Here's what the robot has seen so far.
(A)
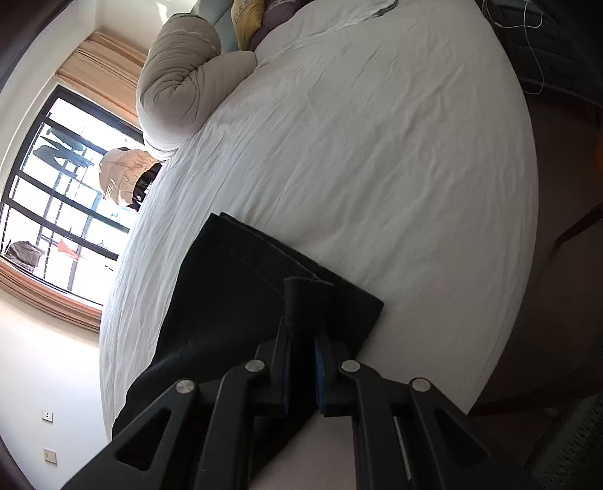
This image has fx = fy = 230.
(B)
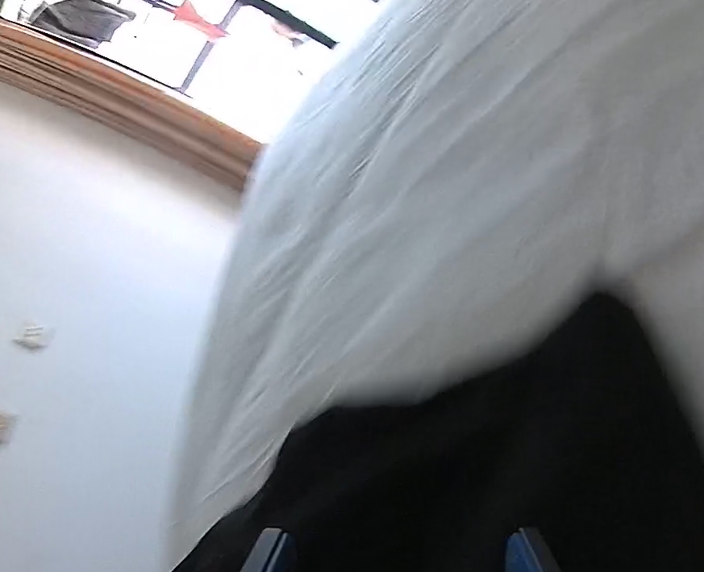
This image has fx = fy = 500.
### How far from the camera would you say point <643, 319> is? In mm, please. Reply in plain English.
In camera coordinates, point <643, 319> has a depth of 160 millimeters.

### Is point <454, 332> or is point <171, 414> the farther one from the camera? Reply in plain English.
Depth comparison of point <454, 332> and point <171, 414>: the farther is point <171, 414>.

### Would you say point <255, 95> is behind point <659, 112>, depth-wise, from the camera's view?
Yes.

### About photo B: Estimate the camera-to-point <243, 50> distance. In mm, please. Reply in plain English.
The estimated depth of point <243, 50> from the camera is 2853 millimeters.

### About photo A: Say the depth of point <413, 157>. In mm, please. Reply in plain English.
Measured from the camera, point <413, 157> is 120 millimeters away.

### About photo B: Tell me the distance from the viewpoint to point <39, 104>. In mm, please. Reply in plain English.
Point <39, 104> lies at roughly 1785 millimeters from the camera.

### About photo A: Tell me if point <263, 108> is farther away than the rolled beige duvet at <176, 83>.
No.

